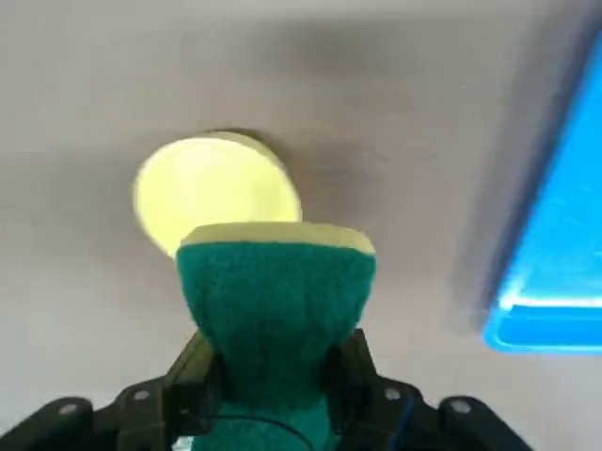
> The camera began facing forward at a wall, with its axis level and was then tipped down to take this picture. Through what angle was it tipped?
around 56°
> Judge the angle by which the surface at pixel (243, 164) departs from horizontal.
around 22°
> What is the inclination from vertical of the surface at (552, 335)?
around 30°
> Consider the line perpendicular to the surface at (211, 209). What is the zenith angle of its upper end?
around 2°
